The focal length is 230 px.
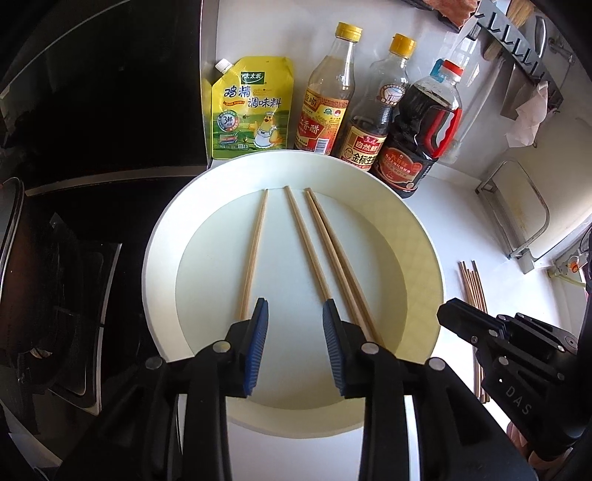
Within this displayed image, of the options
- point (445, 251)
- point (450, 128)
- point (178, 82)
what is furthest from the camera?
point (445, 251)

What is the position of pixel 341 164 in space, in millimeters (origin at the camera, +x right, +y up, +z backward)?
(57, 103, -265)

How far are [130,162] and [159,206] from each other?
114 millimetres

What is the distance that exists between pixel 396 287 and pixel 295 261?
0.412 feet

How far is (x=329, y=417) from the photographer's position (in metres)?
0.146

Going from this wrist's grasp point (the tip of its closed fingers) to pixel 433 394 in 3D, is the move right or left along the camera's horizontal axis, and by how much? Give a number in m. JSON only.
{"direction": "right", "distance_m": 0.044}

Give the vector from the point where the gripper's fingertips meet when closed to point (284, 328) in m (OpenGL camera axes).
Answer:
(-0.010, -0.042, -0.077)

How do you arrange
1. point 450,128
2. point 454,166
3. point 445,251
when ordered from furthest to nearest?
point 454,166
point 445,251
point 450,128

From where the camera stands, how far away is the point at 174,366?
69 mm

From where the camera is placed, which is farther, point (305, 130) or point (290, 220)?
point (305, 130)

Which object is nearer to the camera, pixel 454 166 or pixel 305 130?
pixel 305 130

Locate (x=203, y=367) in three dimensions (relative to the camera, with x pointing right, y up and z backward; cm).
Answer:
(-3.1, -4.1, -6.5)

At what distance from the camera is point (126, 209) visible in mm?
268

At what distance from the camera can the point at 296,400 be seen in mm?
172

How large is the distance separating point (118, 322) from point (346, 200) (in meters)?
0.330

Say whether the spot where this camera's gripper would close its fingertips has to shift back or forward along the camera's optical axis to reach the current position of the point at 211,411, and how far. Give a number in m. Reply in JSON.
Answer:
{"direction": "back", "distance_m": 0.083}

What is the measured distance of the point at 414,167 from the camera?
307 millimetres

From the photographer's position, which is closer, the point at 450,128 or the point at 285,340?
the point at 285,340

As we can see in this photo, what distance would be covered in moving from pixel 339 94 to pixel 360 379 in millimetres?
309

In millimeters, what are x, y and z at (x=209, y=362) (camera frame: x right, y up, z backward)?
(-30, -40, -68)

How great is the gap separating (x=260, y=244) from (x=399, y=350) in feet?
0.631

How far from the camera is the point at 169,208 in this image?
7.34 inches

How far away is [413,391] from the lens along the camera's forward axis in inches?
2.43

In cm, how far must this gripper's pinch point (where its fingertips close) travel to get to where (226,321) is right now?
10.2

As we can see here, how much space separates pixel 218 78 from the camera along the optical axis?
10.10 inches

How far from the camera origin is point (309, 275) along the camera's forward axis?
0.787 ft

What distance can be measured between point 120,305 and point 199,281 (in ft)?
0.381
